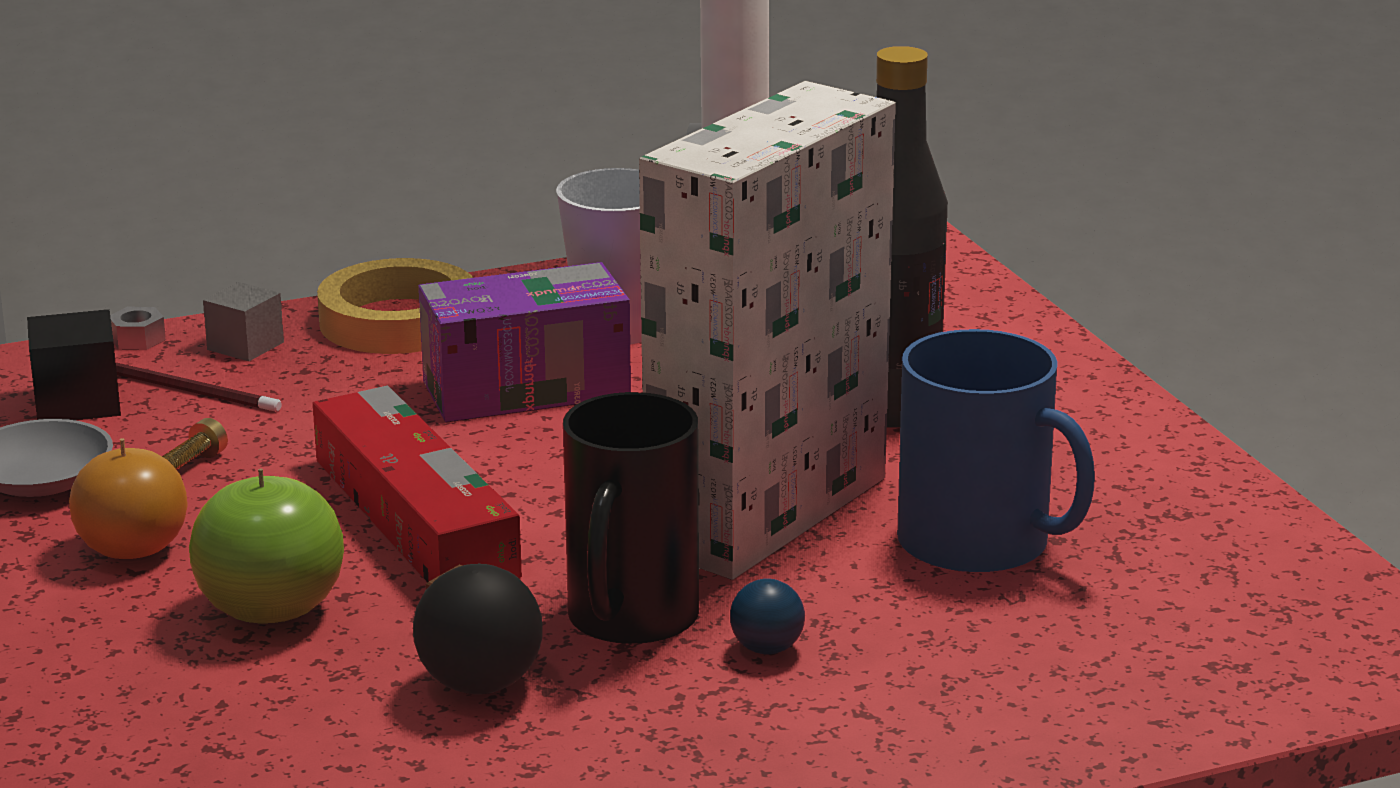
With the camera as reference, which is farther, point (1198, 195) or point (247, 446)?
point (1198, 195)

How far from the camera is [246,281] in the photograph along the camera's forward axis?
3786 millimetres

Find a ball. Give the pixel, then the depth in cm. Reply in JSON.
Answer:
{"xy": [767, 616], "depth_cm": 145.6}

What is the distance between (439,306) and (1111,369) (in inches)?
17.09

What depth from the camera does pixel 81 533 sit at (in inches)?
61.33

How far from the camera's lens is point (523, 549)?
158.5 centimetres

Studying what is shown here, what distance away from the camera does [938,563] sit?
1564mm

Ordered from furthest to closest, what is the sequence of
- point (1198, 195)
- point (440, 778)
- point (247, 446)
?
point (1198, 195) > point (247, 446) > point (440, 778)

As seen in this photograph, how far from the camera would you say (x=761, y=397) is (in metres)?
1.527

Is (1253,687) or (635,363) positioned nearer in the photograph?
(1253,687)

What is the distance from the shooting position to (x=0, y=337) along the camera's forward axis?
3.094 metres

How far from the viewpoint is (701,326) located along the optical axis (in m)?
1.499

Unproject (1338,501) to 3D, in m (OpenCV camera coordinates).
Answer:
(0.728, 0.123, 3.191)

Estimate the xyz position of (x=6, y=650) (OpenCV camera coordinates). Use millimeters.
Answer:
(-368, 136, 1486)

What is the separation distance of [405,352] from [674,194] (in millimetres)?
402

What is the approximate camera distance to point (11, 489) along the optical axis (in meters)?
1.623

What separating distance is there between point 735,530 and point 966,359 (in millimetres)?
172

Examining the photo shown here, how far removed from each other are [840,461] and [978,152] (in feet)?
8.741
